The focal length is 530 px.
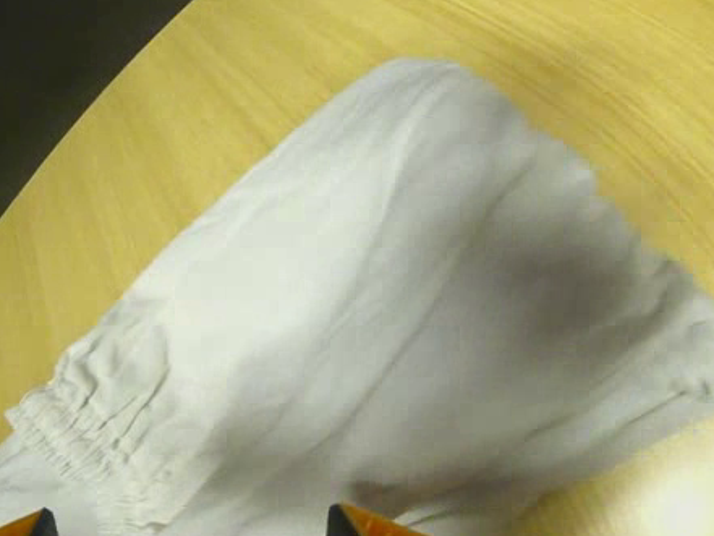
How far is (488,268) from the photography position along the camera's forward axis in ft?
0.536

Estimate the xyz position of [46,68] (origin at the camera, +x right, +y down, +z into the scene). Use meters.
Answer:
(-0.230, -0.189, 0.330)

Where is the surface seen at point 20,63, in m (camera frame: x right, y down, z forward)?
(-0.242, -0.189, 0.310)

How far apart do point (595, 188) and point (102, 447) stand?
23.5cm

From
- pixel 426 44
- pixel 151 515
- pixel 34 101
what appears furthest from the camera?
pixel 34 101

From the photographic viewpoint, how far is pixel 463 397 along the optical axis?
0.160 m

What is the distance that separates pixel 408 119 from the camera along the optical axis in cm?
19.5

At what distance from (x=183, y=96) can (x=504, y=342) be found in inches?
11.60

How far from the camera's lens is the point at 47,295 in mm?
343

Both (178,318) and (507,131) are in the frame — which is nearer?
(507,131)

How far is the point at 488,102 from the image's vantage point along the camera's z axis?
0.191m

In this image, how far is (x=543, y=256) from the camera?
6.36 inches

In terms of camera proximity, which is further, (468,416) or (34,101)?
(34,101)

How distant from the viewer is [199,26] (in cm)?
35.9

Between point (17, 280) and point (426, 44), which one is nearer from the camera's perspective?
point (426, 44)

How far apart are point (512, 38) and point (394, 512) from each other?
25.1 cm

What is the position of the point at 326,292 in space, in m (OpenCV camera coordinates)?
(-0.011, 0.010, 0.193)

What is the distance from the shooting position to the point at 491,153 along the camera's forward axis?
7.01 inches

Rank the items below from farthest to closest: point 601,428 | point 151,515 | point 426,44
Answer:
point 426,44, point 151,515, point 601,428

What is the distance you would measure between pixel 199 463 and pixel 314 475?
0.068 m

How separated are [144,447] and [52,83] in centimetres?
33.6

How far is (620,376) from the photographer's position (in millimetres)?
151

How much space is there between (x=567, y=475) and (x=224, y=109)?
29.5 cm
